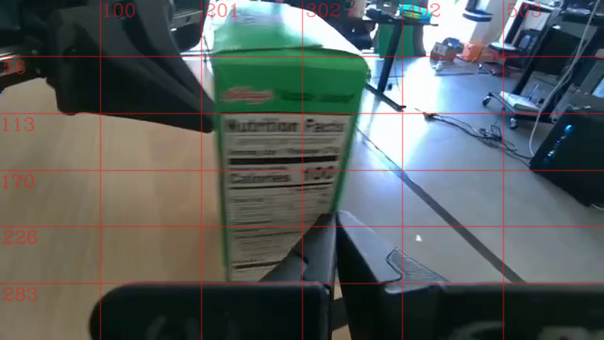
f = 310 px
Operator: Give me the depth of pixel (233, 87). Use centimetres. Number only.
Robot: 7.6
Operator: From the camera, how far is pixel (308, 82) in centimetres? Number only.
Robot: 8.0
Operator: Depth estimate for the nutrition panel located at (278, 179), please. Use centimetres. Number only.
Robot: 9.6
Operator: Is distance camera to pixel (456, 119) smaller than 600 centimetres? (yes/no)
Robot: Yes
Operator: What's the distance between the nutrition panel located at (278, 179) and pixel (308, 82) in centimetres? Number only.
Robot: 3.2
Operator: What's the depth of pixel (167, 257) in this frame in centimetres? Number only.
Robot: 16.6
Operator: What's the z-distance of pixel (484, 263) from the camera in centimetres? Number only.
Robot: 148.6
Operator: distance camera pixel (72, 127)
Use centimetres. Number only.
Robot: 25.5
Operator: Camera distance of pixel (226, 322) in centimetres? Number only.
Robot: 3.6
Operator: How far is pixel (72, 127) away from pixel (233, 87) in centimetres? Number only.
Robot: 25.4
